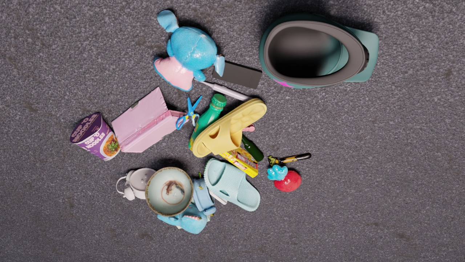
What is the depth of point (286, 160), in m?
1.113
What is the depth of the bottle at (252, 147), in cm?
109.2
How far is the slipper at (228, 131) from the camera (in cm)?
98.5
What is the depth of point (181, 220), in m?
1.157
